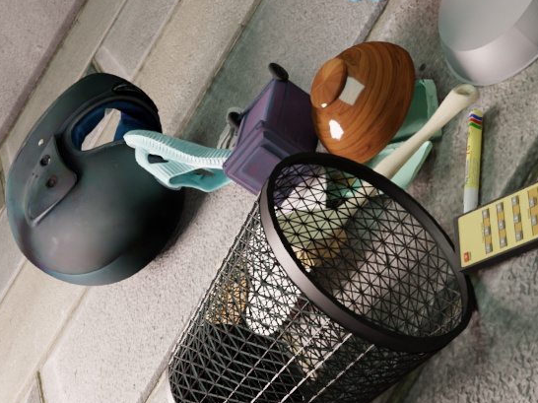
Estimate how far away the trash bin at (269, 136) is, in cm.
107.7
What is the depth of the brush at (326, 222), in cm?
93.1
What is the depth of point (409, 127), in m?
1.006
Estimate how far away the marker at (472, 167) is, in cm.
90.0
